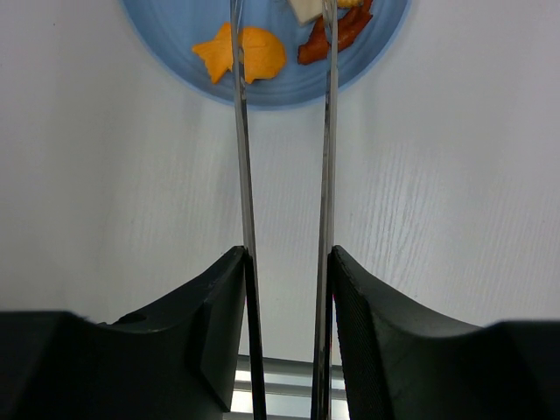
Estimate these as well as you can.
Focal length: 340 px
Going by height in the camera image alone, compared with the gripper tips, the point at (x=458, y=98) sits higher.
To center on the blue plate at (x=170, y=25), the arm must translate left.
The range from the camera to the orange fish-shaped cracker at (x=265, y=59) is 9 inches.
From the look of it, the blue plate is 9 inches from the camera.
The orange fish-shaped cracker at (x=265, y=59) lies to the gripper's left.
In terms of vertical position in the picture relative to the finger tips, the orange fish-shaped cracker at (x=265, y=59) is further up.
